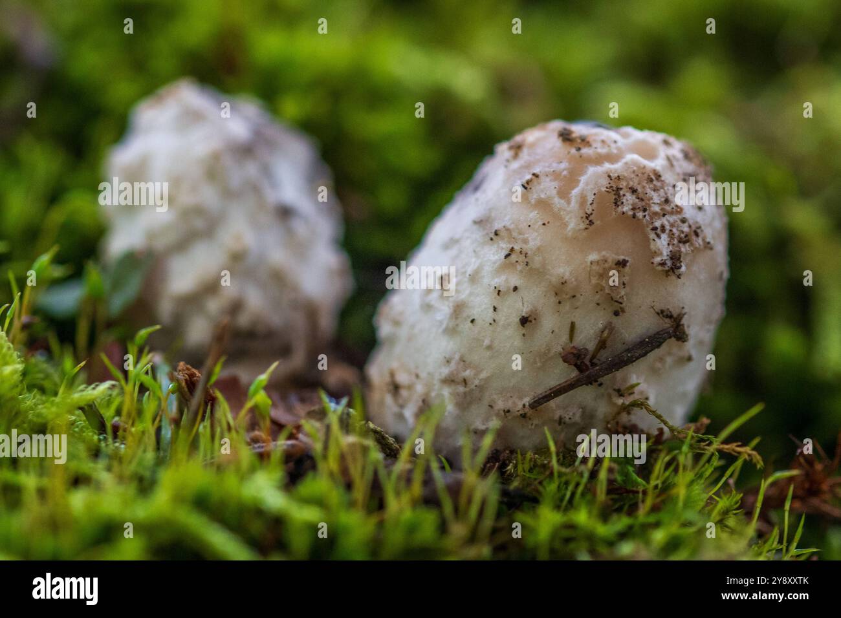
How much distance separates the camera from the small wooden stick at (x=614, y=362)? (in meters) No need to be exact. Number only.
0.12

